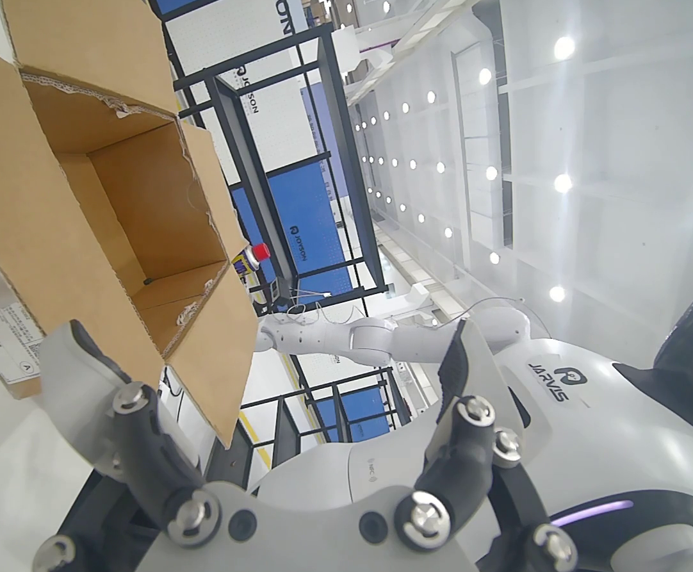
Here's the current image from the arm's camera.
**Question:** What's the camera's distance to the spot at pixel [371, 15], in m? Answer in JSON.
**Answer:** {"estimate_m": 4.972}

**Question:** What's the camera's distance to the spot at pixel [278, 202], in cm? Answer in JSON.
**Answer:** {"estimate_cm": 303.5}

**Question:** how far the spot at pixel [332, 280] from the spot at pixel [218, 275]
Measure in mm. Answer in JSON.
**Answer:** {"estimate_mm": 2901}

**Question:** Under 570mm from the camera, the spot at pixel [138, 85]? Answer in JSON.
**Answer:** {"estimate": true}

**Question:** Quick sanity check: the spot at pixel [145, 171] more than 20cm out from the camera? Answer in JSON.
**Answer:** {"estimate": true}

